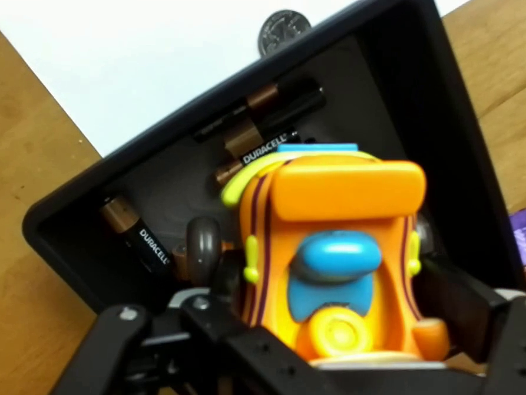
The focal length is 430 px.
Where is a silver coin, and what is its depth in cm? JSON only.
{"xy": [283, 30], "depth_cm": 18.6}
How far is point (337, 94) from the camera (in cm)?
20.1
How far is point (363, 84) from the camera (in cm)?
20.0
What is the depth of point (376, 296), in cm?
14.9
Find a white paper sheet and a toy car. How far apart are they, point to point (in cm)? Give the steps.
White paper sheet: at (119, 59), depth ≈ 18.5 cm
Toy car: at (338, 256), depth ≈ 13.5 cm
Offset in the image plane ≈ 11.6 cm
Depth offset = 18.5 - 13.5 = 5.0 cm
Total distance = √(offset in the image plane² + depth offset²) = √(11.6² + 5.0²) = 12.6 cm
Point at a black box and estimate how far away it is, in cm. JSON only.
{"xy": [438, 130], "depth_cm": 18.3}
